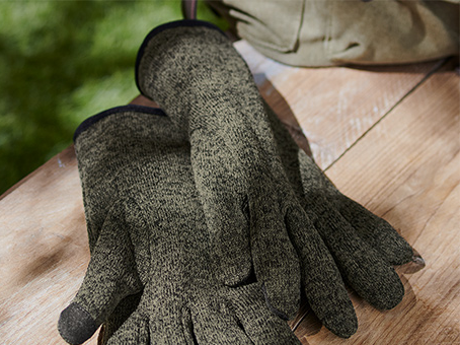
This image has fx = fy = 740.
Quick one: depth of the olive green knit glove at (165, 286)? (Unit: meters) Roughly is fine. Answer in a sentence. Measured from the camera, the olive green knit glove at (165, 286) is 0.50 m away.
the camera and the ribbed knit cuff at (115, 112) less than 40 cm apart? no
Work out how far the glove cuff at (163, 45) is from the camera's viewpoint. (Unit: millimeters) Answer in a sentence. From the lens, the glove cuff at (163, 45) is about 585 mm away.
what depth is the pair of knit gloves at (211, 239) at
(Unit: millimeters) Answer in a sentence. The estimated depth of the pair of knit gloves at (211, 239) from the camera is 510 mm.
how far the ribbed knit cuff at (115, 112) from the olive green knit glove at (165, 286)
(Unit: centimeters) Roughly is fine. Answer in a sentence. The distance of the ribbed knit cuff at (115, 112) from the olive green knit glove at (165, 286) is about 15 cm.
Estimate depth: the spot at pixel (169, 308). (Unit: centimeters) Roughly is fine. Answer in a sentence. Along the camera's viewing axis, the spot at pixel (169, 308) is 49 cm out.
